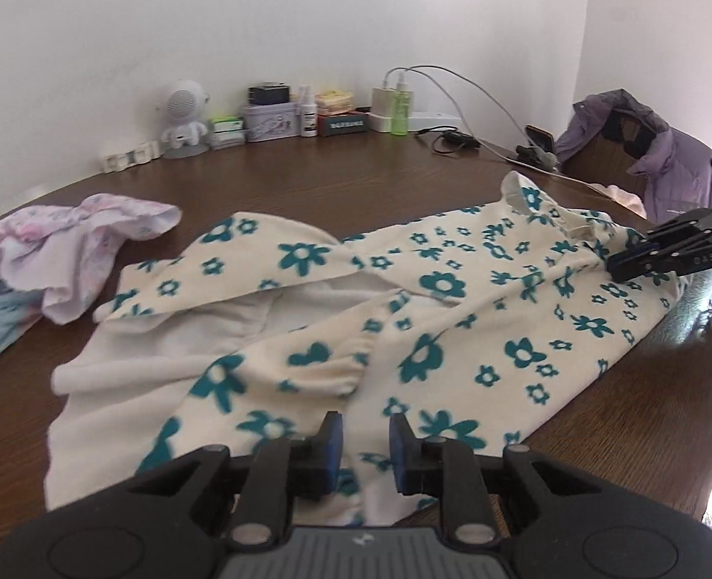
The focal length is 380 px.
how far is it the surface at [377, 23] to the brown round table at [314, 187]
51.2 cm
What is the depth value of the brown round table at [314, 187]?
42.2 cm
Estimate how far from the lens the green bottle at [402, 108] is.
66.2 cm
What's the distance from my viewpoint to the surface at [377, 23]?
65.7 cm
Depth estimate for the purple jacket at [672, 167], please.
65.0 cm
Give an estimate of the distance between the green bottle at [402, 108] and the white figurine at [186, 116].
38.6 cm
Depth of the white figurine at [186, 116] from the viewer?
51.9 cm
